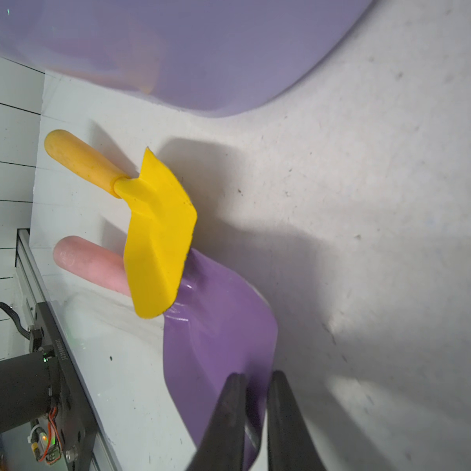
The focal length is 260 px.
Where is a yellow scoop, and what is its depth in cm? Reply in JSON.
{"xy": [163, 211], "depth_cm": 14.3}
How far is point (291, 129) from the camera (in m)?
0.100
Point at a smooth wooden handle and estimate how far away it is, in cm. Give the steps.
Pixel: (81, 159)
Endpoints: (77, 175), (94, 149)
Apparent size = √((94 − 77)² + (175 − 149)²) = 31 px
Physical size ≈ 2.2 cm
Distance from the camera = focal length × physical size / apparent size = 260 × 2.2 / 31 = 18.5 cm
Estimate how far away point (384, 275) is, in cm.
8.0
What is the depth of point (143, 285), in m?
0.133
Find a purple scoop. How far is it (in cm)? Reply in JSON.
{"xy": [220, 324], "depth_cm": 11.5}
